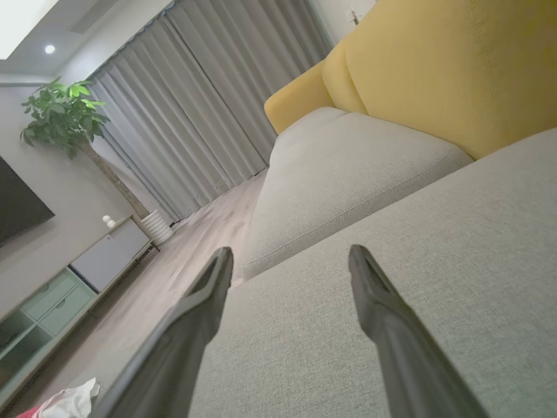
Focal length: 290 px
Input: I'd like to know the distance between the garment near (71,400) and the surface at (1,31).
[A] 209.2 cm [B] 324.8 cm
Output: [B]
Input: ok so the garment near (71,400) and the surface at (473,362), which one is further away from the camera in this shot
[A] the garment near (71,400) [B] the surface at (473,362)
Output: [A]
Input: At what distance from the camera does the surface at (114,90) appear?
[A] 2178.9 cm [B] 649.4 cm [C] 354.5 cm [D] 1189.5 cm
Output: [C]
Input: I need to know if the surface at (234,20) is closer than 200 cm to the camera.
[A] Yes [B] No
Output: [B]
